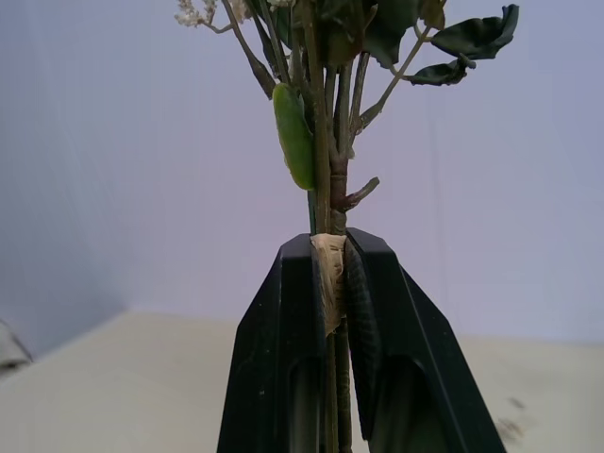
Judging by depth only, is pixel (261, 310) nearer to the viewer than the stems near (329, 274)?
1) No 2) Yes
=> 2
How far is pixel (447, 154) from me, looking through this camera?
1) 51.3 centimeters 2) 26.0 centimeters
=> 1
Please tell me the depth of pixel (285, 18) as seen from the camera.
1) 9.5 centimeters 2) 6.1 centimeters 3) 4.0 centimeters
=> 1
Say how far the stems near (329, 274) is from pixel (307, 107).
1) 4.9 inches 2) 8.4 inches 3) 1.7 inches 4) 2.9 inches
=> 3
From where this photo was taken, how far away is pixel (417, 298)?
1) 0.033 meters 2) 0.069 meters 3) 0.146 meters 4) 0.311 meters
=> 2
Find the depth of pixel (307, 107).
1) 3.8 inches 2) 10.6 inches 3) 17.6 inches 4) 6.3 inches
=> 1
